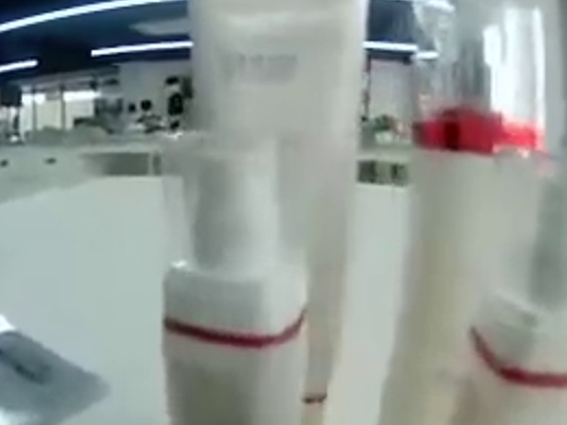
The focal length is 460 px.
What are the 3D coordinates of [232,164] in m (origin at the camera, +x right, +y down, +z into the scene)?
(-0.010, -0.009, 0.087)

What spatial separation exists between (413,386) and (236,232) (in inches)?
3.28

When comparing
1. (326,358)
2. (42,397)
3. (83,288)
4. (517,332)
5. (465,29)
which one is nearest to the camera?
(517,332)

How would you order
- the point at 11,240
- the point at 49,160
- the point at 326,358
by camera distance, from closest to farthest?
the point at 326,358 < the point at 11,240 < the point at 49,160

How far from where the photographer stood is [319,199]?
0.442ft

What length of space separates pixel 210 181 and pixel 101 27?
5213 mm

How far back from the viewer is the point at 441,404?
5.03 inches

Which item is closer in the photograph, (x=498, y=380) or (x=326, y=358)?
(x=498, y=380)

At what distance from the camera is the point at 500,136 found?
0.12 meters

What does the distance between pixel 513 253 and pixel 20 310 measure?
1.014ft

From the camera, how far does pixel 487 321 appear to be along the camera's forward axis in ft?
0.27

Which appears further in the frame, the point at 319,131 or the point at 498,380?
the point at 319,131

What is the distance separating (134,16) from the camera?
4.45 m

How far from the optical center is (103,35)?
4488mm

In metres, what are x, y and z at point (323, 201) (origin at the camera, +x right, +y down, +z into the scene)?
(0.012, -0.003, 0.135)

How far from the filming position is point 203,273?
3.43 inches

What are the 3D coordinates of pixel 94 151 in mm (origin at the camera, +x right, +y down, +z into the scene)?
(-1121, -390, 2582)

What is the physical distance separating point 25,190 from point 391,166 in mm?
2245

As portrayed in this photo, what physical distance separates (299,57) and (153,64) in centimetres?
493.4

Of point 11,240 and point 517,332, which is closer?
point 517,332

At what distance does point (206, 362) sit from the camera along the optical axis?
0.288 feet

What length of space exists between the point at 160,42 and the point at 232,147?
4.98 m

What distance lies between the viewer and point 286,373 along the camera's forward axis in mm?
92
